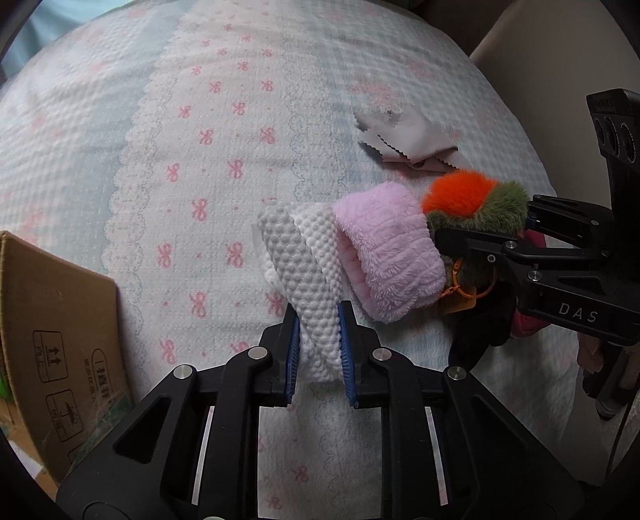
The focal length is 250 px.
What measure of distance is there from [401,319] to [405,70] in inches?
11.33

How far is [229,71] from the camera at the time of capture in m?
0.183

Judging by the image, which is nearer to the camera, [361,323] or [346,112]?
[361,323]

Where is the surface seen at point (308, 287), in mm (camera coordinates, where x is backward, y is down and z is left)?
(-85, 15, 4)

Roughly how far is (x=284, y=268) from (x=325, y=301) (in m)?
0.019

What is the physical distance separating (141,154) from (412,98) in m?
0.269

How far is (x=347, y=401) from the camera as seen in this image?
0.437ft

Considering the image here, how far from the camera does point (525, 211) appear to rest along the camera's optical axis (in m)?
0.112

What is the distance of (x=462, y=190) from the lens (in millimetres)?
121

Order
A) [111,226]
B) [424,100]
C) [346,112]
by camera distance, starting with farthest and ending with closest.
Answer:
[424,100], [346,112], [111,226]

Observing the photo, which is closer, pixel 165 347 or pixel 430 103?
pixel 165 347

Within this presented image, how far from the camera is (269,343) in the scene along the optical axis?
0.266 feet

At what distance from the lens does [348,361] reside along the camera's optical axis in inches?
2.87

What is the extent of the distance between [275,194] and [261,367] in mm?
118

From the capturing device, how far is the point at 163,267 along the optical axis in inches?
5.22

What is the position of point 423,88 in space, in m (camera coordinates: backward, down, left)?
(-0.237, -0.190, -0.124)

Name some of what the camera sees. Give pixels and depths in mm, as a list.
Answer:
- pink fluffy cloth (390, 248): 116 mm

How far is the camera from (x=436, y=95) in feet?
0.789
